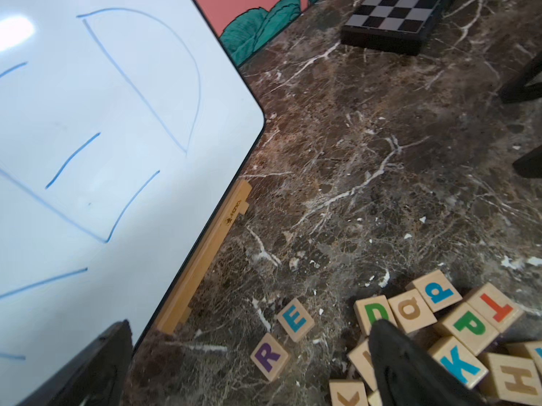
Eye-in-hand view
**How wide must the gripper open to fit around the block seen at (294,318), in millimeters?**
roughly 30 millimeters

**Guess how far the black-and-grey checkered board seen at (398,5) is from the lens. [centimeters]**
It's roughly 45.7 centimeters from the lens.

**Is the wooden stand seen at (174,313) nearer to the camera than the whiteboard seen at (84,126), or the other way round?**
The whiteboard is closer.

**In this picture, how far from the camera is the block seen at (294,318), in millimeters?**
Maybe 256 millimeters.

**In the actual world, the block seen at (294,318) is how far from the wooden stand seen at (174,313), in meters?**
Close to 0.131 meters.

